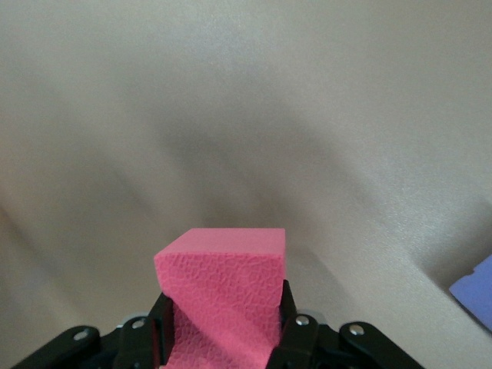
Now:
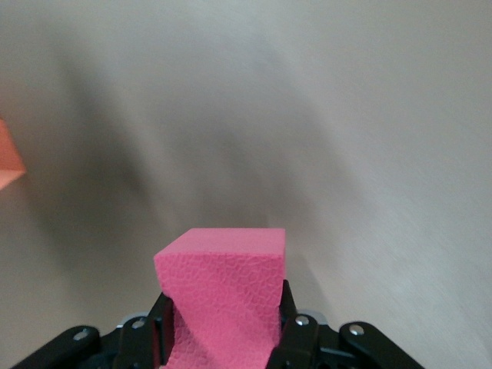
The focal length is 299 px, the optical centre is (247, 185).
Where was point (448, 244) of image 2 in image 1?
[346, 154]
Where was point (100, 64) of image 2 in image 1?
[10, 72]
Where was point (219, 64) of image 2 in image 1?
[111, 43]
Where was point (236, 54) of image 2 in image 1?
[123, 30]
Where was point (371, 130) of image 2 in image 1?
[254, 66]
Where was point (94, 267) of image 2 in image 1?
[45, 262]
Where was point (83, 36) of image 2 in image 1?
out of view
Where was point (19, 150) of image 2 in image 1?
out of view
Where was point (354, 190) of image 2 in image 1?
[251, 126]
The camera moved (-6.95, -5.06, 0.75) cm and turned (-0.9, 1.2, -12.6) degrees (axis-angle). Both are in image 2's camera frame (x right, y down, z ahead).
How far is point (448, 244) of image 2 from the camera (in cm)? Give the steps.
Match in image 1: (346, 154)
Lens distortion: small
With the camera's turn undone = (346, 154) rotated by (0.9, -1.2, 12.6) degrees = (344, 171)
Shift in x = 344 - 448 = -104 px
Pixels from centre = 344 - 247 = 97 px
Depth = (focal length × move right - pixels from centre × move ahead) / shift = (299 × (-6.95) - 97 × 0.75) / (-104) = (-2078.05 - 72.75) / (-104) = -2150.8 / (-104) = 20.7 cm
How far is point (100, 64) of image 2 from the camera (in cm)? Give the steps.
Match in image 1: (10, 72)
Lens distortion: small
With the camera's turn undone = (10, 72) rotated by (0.9, -1.2, 12.6) degrees = (30, 14)
Shift in x = 30 - 100 = -70 px
Pixels from centre = 30 - 247 = -217 px
Depth = (focal length × move right - pixels from centre × move ahead) / shift = (299 × (-6.95) - (-217) × 0.75) / (-70) = (-2078.05 - (-162.75)) / (-70) = -1915.3 / (-70) = 27.4 cm
